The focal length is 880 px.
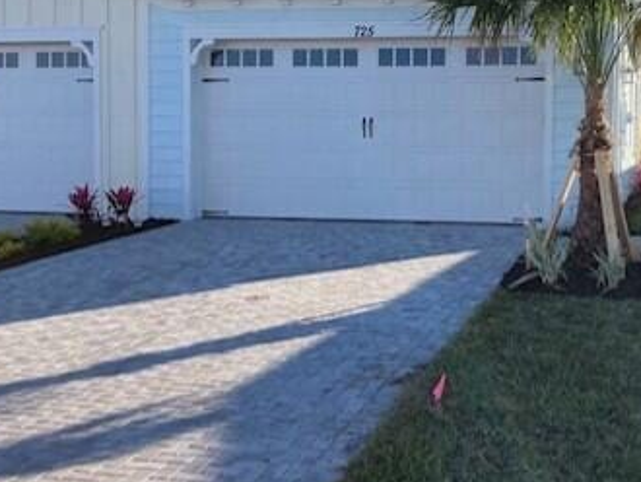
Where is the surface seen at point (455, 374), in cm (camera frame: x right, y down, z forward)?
(80, 79, 520)

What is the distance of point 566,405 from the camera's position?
4583mm

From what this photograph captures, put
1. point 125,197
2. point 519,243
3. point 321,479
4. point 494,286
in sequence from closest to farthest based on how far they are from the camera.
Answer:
point 321,479, point 494,286, point 519,243, point 125,197

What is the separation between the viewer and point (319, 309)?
718 cm

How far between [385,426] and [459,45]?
810cm

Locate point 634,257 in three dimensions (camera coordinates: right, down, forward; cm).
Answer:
(298, 16, 807)

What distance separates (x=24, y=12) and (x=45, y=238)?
4340mm

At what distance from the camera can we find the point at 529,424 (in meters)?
4.32

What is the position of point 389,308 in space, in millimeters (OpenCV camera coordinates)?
(563, 542, 7124)

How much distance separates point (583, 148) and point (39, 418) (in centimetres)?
531

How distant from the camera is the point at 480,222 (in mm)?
11750

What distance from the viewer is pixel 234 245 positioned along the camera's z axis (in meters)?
10.5

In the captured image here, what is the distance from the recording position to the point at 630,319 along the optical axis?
6.41 metres

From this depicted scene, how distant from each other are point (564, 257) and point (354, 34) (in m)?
5.20

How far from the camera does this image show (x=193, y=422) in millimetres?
4668

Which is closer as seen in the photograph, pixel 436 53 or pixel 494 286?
pixel 494 286

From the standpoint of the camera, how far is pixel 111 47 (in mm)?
12899

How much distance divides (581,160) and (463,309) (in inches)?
84.5

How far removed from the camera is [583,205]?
26.5 ft

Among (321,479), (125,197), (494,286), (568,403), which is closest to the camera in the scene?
(321,479)

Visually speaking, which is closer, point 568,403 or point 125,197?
point 568,403

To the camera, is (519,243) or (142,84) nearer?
(519,243)

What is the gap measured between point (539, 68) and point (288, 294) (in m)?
5.34
